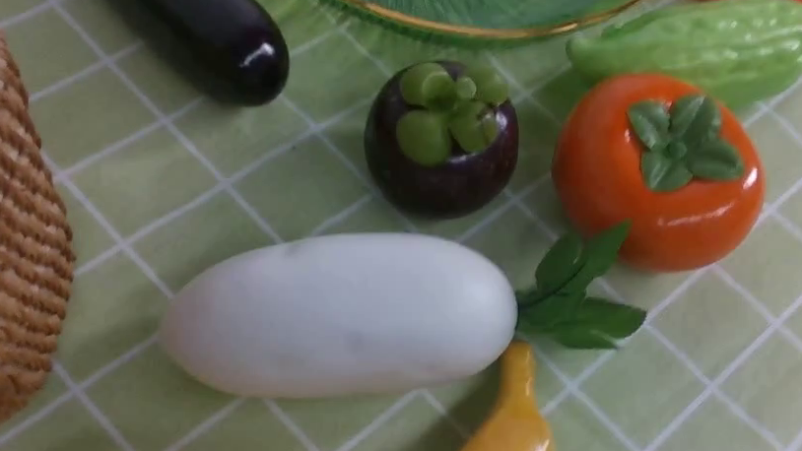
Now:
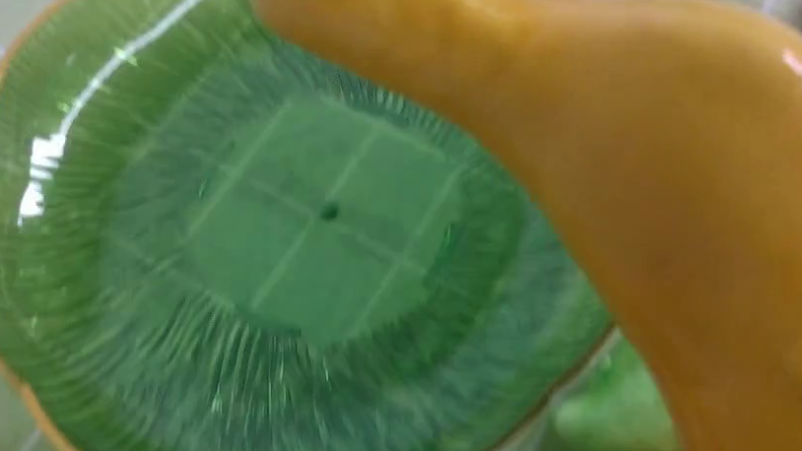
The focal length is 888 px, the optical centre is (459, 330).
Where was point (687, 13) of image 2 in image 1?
out of view
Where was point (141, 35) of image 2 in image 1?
out of view
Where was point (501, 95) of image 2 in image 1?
out of view
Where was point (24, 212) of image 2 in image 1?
out of view
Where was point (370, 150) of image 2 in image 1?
out of view
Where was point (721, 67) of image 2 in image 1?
out of view
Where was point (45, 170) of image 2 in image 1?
out of view
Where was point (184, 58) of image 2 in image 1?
out of view
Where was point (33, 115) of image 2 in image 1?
out of view
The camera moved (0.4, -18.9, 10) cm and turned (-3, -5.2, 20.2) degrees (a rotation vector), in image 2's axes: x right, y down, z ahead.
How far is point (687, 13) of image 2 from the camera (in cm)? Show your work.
In image 1: out of view, so can't triangulate
Depth: about 7.5 cm
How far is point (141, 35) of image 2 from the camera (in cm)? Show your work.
In image 1: out of view, so can't triangulate
Depth: about 36.6 cm
